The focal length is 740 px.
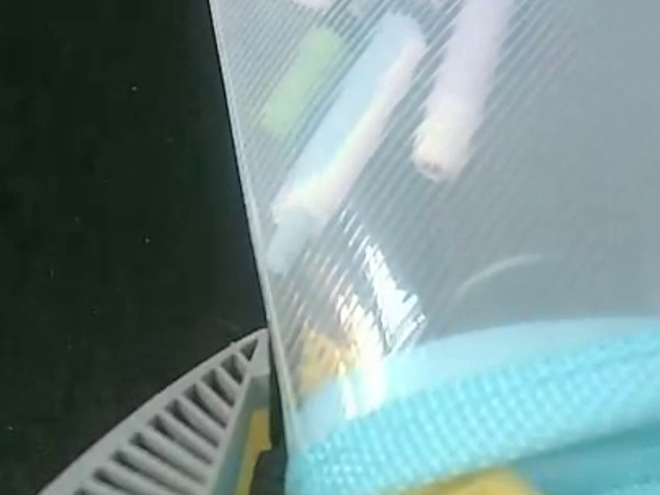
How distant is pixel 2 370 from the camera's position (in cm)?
25.0

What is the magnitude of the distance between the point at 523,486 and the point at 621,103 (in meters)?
0.100

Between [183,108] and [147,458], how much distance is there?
0.155 meters

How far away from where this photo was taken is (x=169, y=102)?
235 mm

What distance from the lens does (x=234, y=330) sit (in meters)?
0.244

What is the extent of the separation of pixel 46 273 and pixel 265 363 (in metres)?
0.144

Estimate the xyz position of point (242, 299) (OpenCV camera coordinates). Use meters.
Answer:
(-0.028, 0.017, 0.243)

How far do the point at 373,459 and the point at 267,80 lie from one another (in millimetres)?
115

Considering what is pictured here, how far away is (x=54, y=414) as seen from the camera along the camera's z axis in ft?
0.824

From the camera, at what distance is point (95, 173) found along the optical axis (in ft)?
0.787

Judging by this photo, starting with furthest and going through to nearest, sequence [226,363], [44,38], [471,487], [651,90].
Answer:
1. [44,38]
2. [651,90]
3. [226,363]
4. [471,487]

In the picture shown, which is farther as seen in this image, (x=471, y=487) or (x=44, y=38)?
(x=44, y=38)

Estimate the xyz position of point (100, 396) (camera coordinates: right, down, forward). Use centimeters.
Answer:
(-7.6, 4.9, 24.9)

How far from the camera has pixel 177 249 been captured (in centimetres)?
24.2

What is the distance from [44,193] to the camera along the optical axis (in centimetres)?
24.2

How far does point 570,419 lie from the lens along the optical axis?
85mm

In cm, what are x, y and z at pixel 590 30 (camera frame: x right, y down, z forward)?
(6.1, -5.1, 17.3)

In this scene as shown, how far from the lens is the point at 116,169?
239mm

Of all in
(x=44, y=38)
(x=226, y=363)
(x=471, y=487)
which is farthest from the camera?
(x=44, y=38)

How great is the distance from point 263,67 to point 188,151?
6.0 centimetres

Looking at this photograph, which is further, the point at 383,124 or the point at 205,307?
the point at 205,307

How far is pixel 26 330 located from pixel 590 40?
19.2 cm

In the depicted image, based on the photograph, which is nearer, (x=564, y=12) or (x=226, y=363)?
(x=226, y=363)
